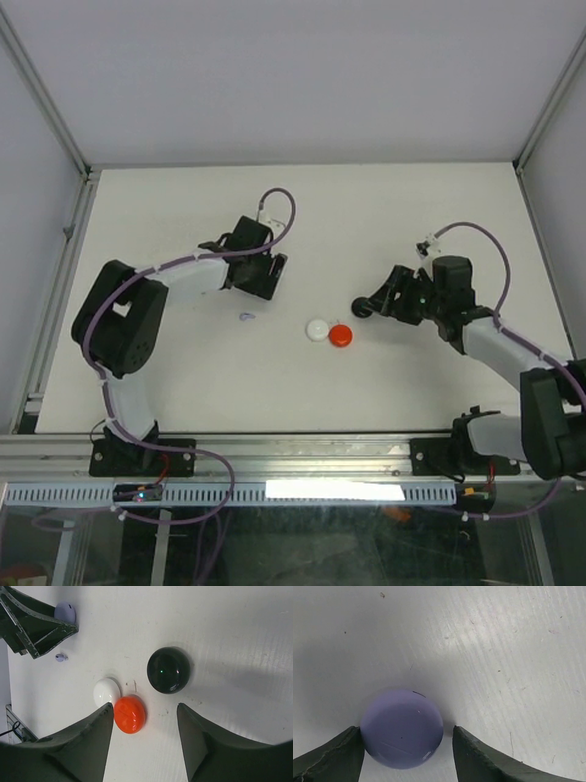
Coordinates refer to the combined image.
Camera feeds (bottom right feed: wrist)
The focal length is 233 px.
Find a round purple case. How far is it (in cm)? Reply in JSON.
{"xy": [402, 727], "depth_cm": 13.1}
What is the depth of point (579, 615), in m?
0.129
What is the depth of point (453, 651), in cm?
13.5
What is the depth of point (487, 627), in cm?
13.1
